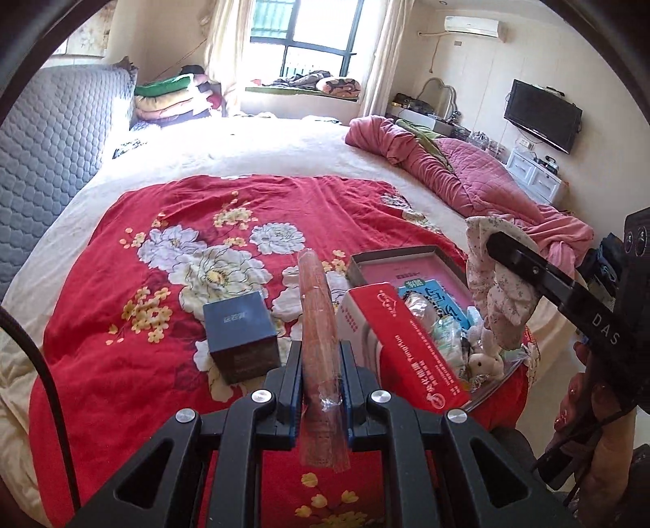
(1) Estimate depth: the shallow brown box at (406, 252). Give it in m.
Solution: Somewhere near 0.473 m.
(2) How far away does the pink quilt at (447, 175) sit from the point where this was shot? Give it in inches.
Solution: Estimated at 32.8 in.
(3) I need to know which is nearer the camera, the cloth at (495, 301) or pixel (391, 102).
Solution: The cloth at (495, 301), by the look of it.
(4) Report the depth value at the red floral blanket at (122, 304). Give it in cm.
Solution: I'd estimate 29.2 cm.
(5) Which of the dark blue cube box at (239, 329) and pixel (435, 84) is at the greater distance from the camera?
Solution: Farther: pixel (435, 84)
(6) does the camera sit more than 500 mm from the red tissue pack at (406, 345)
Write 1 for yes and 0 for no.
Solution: 0
